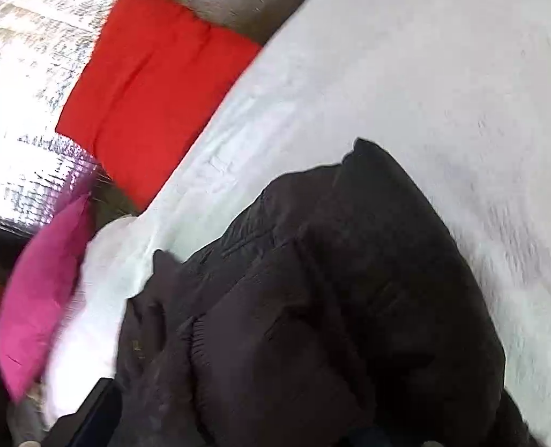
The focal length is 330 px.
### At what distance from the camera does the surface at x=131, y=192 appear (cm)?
That's 62.7 cm.

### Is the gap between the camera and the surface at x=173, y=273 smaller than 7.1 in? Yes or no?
no

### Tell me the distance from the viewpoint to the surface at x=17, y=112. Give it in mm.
621 mm.

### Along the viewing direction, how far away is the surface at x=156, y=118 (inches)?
22.5 in, roughly.

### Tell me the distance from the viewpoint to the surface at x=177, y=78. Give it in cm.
54.9 cm or so.

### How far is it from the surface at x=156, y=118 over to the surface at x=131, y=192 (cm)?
Around 16.5 cm.

